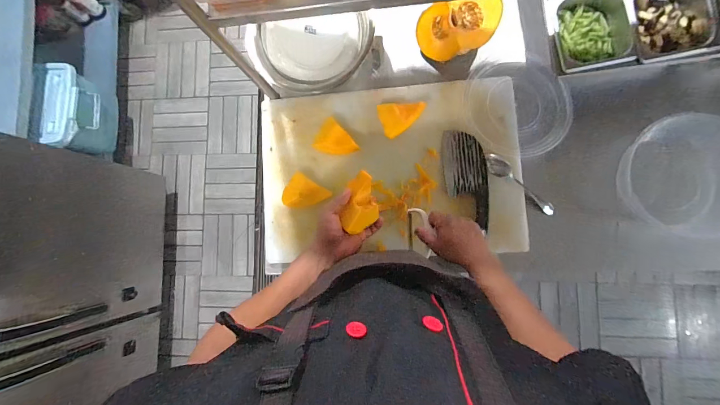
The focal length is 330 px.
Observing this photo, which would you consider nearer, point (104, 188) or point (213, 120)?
point (104, 188)

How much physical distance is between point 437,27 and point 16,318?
1346mm

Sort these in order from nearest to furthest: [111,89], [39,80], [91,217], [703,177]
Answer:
1. [703,177]
2. [91,217]
3. [39,80]
4. [111,89]

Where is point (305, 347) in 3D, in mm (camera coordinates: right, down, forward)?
(-48, 129, 289)

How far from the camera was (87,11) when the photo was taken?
1570 millimetres

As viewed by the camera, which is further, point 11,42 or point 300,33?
point 11,42

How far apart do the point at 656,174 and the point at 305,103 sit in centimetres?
81.5

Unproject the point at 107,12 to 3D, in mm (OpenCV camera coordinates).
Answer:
(-1269, -954, 1637)

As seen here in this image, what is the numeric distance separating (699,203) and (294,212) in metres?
0.900

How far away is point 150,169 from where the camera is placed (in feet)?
5.444

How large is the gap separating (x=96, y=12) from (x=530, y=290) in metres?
2.487

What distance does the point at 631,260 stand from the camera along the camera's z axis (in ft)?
4.781

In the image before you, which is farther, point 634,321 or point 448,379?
point 634,321

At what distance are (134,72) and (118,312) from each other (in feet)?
4.010

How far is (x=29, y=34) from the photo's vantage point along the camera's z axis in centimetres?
126.7

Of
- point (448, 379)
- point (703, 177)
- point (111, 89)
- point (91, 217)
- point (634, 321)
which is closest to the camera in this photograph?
point (448, 379)

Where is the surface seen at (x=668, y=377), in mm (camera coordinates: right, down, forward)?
(1384, 784, 1462)

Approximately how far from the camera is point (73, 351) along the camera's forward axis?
3.594 ft

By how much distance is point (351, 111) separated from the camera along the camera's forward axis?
79.3 cm

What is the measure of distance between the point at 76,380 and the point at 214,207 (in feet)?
2.693

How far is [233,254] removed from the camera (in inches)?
63.14

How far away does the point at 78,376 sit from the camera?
43.50 inches

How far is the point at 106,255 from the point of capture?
1.215m
